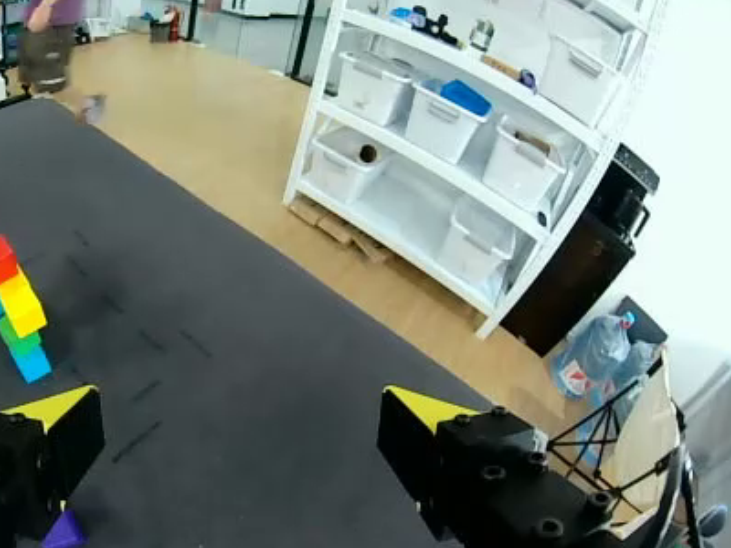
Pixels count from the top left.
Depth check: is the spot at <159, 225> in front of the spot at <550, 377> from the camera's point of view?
yes
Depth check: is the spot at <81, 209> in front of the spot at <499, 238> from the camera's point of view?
yes
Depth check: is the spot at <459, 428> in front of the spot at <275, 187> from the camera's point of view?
yes
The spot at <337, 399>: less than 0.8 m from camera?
yes
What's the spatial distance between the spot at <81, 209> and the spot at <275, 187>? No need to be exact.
1.51 m
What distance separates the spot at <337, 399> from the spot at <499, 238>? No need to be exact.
1.34 m
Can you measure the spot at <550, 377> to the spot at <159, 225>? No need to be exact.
1.77 m
